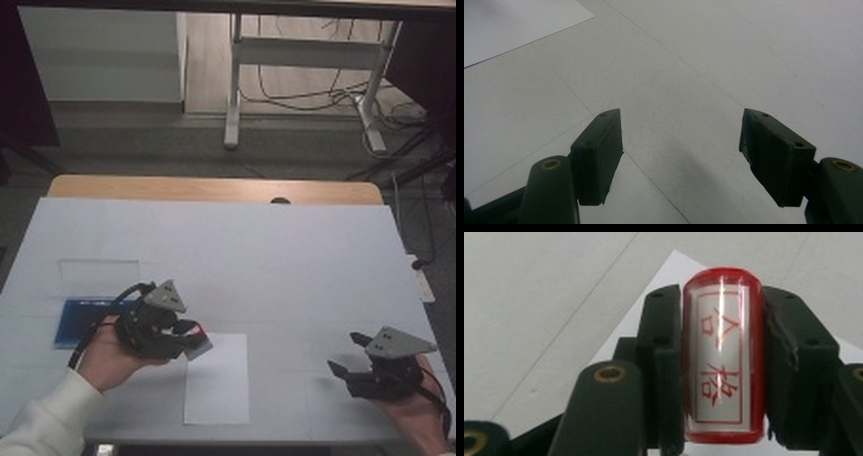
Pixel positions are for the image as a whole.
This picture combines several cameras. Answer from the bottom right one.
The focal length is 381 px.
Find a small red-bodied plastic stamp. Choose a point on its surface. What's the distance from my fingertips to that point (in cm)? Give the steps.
Where the fingertips would meet: pixel (710, 338), depth ≈ 10.8 cm
Small red-bodied plastic stamp: pixel (722, 355), depth ≈ 10.0 cm
Ahead = object depth − fingertip depth = 10.0 − 10.8 = -0.8 cm
Right of the fingertips ≈ 0.3 cm
Down from the fingertips ≈ 0.5 cm
Straight-line distance = √(ahead² + right² + down²) = √((-0.8)² + 0.3² + 0.5²) = 1.0 cm
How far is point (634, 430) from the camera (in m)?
0.065
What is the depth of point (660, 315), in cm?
9.8
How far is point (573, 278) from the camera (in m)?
0.217
